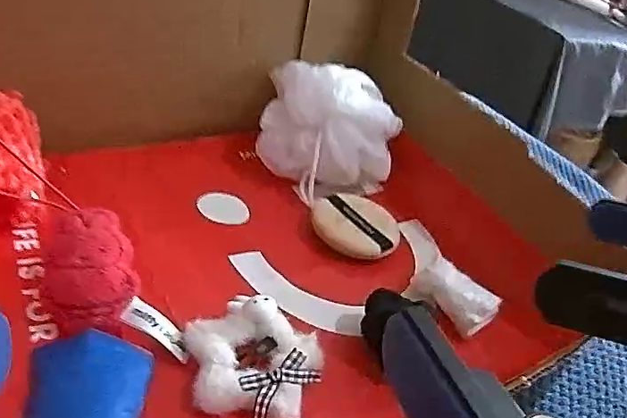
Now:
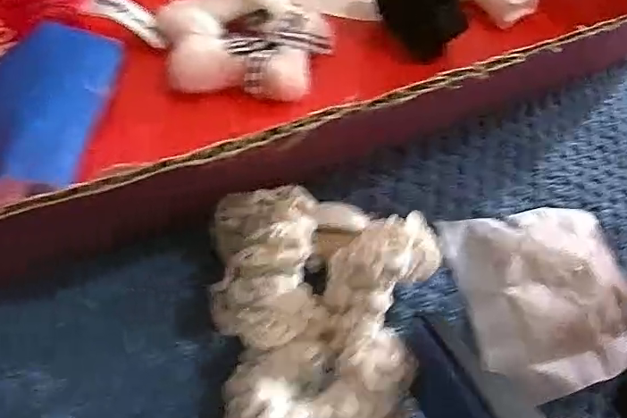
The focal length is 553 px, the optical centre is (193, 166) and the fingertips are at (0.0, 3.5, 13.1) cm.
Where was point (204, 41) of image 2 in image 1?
[223, 372]
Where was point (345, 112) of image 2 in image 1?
out of view
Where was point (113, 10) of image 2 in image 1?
[147, 323]
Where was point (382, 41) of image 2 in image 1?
[363, 361]
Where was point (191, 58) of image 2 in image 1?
[211, 389]
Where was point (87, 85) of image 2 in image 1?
[128, 405]
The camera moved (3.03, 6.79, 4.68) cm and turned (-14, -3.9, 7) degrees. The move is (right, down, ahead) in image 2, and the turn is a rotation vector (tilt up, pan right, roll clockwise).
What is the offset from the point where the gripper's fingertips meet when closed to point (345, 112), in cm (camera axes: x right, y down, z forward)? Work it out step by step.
Match in image 1: out of view, so can't triangulate
Depth ≈ 11.8 cm
Right of the camera = (x - centre x) · depth / focal length = (345 - 193) · 11.8 / 553 = 3.2 cm
Down from the camera = (y - centre y) · depth / focal length = (112 - 166) · 11.8 / 553 = -1.2 cm
From the fingertips = (right, down, depth) - fingertips = (3.2, -1.2, 11.8) - (0.0, 3.5, 13.1) = (3.2, -4.7, -1.3) cm
Would the fingertips close on that exact spot? no
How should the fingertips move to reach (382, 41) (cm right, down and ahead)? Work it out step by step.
Match in image 1: (363, 361)
Lens distortion: too large to triangulate
Depth ≈ 20.0 cm
Right of the camera ≈ 7.3 cm
Down from the camera ≈ -4.8 cm
From the fingertips = (right, down, depth) - fingertips = (7.3, -4.8, 20.0) - (0.0, 3.5, 13.1) = (7.3, -8.3, 6.9) cm
Would the fingertips close on that exact spot? no
